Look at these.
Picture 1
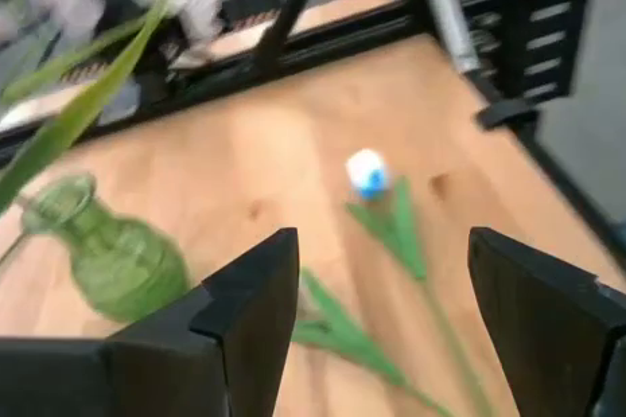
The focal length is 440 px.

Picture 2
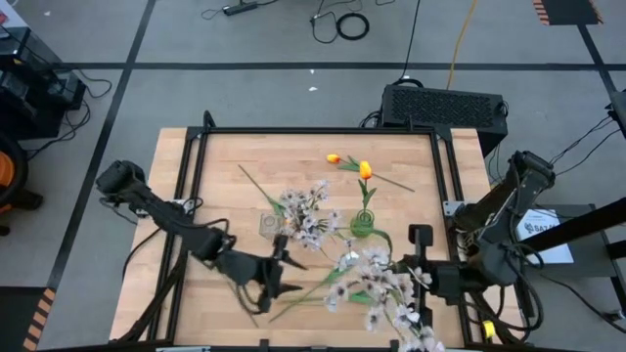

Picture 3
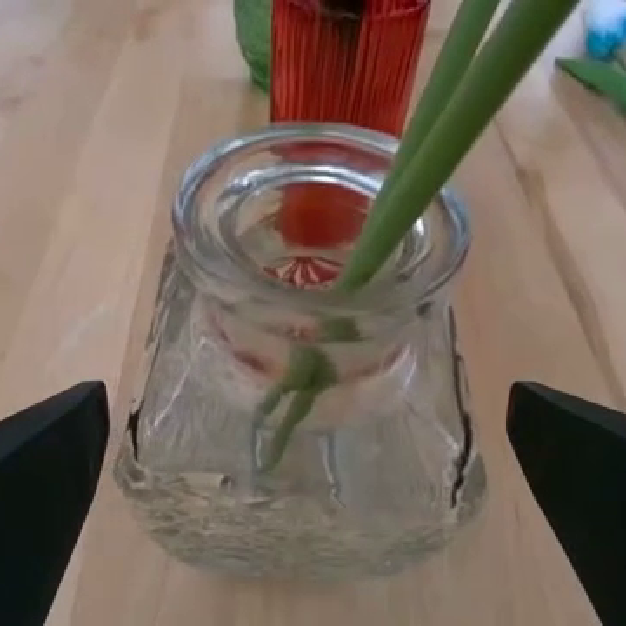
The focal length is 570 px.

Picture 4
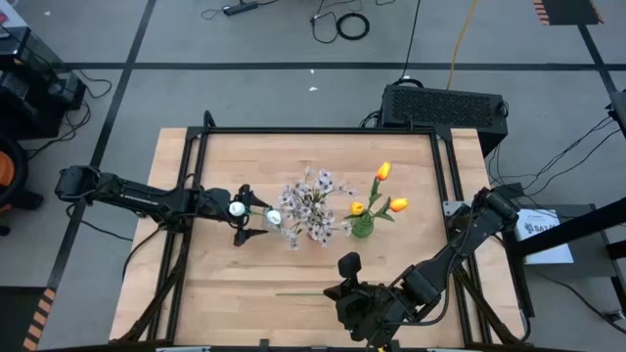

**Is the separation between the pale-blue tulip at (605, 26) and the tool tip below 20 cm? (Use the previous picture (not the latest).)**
no

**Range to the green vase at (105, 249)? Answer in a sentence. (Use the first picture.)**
From where the picture was taken, the green vase at (105, 249) is about 31.1 cm away.

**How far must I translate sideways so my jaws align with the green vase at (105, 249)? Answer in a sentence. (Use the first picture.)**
In the left-right direction, the green vase at (105, 249) is displaced from the claw by 18.2 cm to the left.

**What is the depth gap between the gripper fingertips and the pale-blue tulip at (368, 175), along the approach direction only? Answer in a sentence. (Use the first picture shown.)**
The pale-blue tulip at (368, 175) lies ahead of the gripper tips, along the gripper axis, by 26.6 cm.

